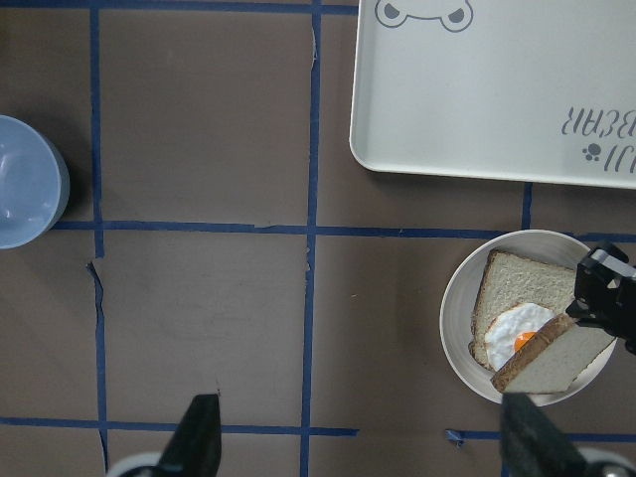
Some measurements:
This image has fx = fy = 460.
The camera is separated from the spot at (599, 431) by 54.1 cm.
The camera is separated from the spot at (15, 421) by 54.3 cm.
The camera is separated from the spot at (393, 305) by 52.7 cm.
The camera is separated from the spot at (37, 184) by 50.4 cm.
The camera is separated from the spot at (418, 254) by 52.1 cm.
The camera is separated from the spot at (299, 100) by 50.4 cm.
